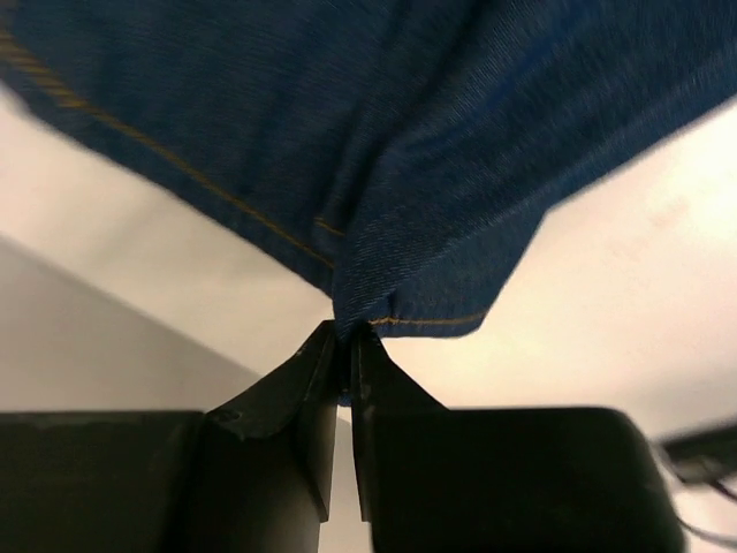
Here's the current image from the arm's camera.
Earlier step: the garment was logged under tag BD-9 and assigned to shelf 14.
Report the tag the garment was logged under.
The garment was logged under tag BD-9.
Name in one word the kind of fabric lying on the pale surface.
Denim
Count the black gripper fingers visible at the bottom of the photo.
Two fingers
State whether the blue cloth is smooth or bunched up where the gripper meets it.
The blue cloth is bunched up where the gripper meets it.
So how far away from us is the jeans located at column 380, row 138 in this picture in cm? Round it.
14 centimeters
